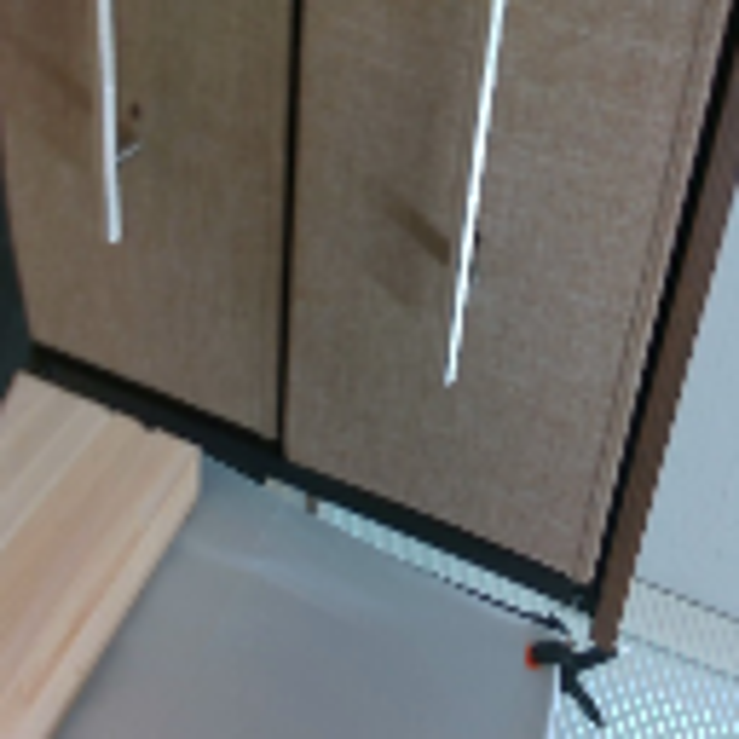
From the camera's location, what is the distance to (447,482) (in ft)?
1.416

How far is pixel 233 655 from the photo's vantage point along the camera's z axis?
0.826 metres

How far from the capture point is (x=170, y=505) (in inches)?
34.41

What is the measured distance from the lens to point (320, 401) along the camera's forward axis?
0.443m

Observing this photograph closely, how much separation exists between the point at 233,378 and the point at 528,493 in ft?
0.637

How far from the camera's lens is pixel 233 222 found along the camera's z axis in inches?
16.96

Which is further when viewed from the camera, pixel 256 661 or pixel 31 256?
pixel 256 661

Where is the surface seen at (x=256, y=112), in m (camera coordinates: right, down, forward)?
(-0.064, -0.108, 0.405)

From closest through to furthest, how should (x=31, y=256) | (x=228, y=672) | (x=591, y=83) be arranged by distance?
(x=591, y=83), (x=31, y=256), (x=228, y=672)

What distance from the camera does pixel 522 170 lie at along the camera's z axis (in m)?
0.362

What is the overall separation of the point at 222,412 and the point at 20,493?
0.228m

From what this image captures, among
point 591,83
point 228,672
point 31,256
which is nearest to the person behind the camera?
point 591,83

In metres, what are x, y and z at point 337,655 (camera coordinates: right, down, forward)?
(-0.039, 0.259, 0.860)

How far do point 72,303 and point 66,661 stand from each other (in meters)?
0.341

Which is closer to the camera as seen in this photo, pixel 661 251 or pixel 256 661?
pixel 661 251

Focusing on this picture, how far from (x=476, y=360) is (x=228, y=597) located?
57.1 centimetres

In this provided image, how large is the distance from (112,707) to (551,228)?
24.30 inches

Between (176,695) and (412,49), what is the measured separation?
24.05 inches

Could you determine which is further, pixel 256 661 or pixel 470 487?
pixel 256 661

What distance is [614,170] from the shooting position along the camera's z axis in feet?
1.141

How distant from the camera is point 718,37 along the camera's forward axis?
0.316 meters

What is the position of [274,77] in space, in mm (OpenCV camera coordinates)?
(-53, -120, 396)

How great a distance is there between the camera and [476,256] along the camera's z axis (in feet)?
1.255
